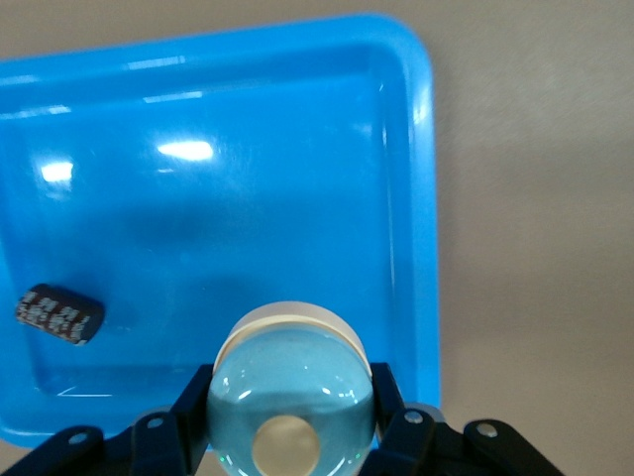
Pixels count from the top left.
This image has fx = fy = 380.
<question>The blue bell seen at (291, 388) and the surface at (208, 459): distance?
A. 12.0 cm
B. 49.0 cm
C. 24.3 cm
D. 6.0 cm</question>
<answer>C</answer>
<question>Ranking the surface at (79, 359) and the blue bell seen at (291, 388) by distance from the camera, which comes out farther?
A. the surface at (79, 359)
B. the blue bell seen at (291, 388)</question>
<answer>A</answer>
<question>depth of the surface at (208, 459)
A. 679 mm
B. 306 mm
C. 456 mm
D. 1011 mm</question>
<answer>B</answer>
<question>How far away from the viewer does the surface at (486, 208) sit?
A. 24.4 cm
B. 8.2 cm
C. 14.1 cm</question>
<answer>A</answer>
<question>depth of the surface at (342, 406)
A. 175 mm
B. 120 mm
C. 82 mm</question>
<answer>B</answer>
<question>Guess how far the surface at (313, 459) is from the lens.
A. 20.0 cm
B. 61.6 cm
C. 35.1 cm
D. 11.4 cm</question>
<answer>D</answer>
